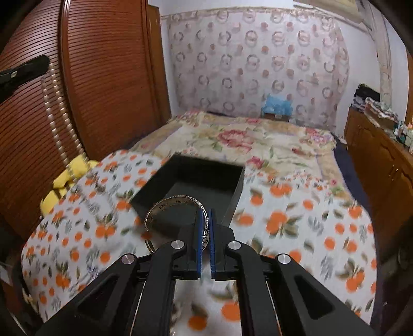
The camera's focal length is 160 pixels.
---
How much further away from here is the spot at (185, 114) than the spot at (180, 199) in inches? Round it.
48 inches

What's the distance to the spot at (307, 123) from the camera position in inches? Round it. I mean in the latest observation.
63 inches

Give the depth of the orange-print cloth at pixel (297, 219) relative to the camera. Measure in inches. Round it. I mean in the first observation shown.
8 inches

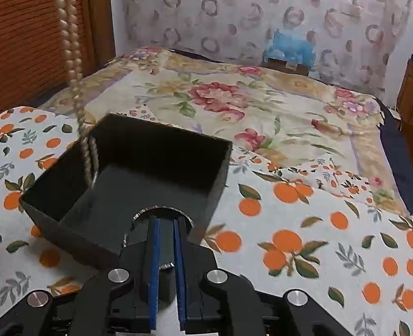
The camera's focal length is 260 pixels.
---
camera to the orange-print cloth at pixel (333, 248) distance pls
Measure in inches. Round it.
8 inches

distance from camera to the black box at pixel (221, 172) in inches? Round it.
8 inches

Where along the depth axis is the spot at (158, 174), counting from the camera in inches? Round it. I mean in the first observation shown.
10 inches

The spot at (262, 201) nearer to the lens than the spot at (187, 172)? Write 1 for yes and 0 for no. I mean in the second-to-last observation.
1

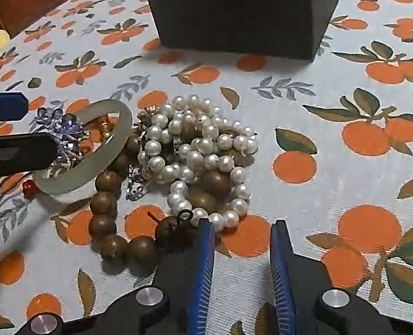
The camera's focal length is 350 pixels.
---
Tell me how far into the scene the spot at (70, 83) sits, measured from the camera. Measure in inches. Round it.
11 inches

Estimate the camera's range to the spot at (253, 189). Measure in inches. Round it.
6 inches

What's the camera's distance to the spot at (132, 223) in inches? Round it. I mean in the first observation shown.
9 inches

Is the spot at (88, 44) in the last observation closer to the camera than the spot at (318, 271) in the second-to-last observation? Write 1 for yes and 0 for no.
0

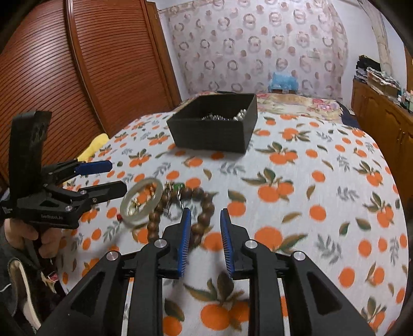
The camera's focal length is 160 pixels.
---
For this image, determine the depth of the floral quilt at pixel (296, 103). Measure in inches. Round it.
40 inches

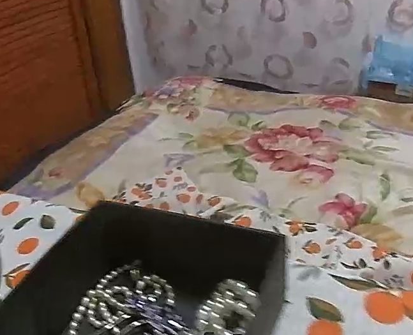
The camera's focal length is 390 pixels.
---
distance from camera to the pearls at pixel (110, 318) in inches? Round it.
9 inches

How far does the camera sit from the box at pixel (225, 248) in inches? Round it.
9 inches

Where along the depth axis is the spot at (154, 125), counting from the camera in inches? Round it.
47 inches

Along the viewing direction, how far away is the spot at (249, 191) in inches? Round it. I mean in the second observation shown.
10 inches

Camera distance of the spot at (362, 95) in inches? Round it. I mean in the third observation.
7 inches

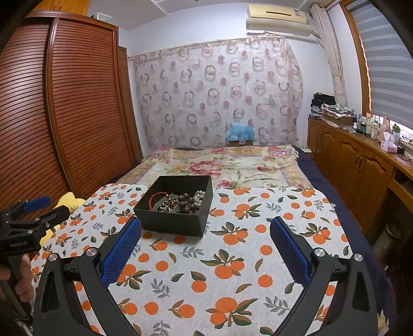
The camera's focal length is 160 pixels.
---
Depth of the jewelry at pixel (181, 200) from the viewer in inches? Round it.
12 inches

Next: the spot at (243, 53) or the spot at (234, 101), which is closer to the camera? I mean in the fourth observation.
the spot at (234, 101)

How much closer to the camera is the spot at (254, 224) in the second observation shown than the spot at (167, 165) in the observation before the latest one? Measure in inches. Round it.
30 inches

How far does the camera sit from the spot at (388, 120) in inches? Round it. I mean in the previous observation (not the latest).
44 inches

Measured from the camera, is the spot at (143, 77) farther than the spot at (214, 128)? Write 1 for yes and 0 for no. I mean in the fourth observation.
1

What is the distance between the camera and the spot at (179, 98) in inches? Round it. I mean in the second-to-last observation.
53 inches

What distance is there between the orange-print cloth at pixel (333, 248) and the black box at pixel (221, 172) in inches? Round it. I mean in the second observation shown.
5 inches

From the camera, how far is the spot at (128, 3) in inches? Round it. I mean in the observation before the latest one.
84 inches

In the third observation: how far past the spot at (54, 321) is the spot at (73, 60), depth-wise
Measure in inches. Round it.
9 inches

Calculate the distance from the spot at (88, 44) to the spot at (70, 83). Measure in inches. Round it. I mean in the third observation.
3 inches

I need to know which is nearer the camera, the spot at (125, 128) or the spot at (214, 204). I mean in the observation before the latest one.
the spot at (214, 204)

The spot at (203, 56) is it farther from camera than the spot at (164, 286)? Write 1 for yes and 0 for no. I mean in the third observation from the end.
1

